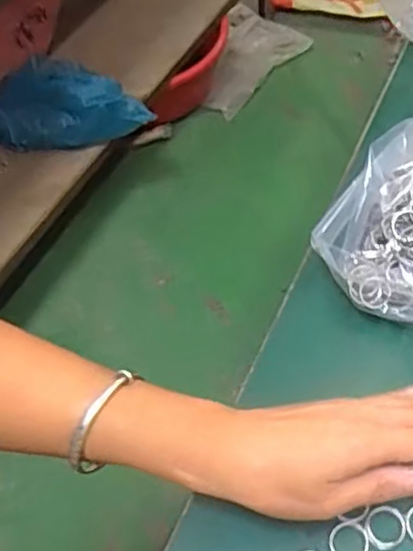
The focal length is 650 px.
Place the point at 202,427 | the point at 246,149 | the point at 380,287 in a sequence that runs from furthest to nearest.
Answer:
the point at 246,149, the point at 380,287, the point at 202,427

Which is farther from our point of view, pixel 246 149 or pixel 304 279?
pixel 246 149

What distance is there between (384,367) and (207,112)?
3.773ft

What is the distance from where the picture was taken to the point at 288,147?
5.030 ft

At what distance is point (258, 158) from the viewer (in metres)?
1.512

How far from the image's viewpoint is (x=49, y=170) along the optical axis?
119.6cm

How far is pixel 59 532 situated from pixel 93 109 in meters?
0.698

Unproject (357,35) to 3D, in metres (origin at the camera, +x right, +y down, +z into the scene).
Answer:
(0.395, -0.619, 1.637)

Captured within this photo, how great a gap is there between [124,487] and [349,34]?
3.992 feet

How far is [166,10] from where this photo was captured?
55.53 inches

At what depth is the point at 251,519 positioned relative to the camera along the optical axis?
0.356 m

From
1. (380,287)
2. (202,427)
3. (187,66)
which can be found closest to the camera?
(202,427)

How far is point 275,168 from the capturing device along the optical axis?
1.515 metres

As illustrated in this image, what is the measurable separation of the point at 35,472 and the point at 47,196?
1.532 ft

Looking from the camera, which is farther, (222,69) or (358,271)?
(222,69)

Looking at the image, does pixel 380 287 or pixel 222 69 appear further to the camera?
pixel 222 69

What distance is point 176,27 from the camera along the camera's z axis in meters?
1.370

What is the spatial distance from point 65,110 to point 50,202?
0.161 meters

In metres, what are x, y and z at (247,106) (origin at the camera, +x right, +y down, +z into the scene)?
(0.102, -0.395, 1.515)

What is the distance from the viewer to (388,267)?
1.347ft

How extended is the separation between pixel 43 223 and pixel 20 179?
3.25 inches

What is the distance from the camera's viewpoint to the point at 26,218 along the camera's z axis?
1.181 metres

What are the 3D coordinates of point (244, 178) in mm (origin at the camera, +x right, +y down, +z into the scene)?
(93, -223, 1504)
